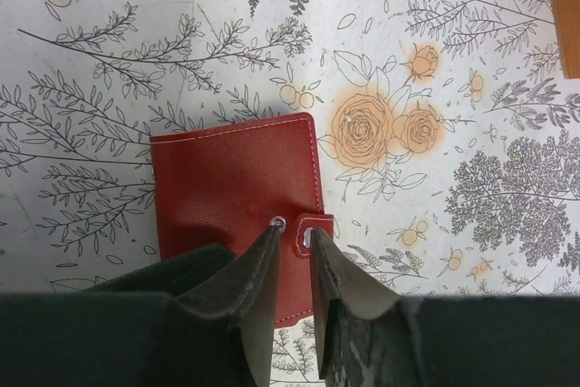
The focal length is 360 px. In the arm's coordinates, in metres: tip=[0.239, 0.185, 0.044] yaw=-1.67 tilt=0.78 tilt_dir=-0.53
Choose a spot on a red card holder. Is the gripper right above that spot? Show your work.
Red card holder: at (235, 171)
Where the gripper would land: (274, 220)
Offset right in the image ≈ -0.019 m
Offset up in the image ≈ 0.025 m
Image right, in the arm's axes = (cos(yaw), sin(yaw)) = (cos(-1.67), sin(-1.67)) = (-0.099, -0.995)
Image up, in the arm's axes = (-sin(yaw), cos(yaw)) = (0.995, -0.099)
Move = offset right × image right + offset up × image up = -0.019 × (-0.099, -0.995) + 0.025 × (0.995, -0.099) = (0.027, 0.016) m
Target = tip + move = (0.239, 0.185) + (0.027, 0.016) = (0.266, 0.201) m
Length of the move = √(0.027² + 0.016²) = 0.031 m
Lined up (within 0.02 m)? 0.031 ≥ 0.02, so no
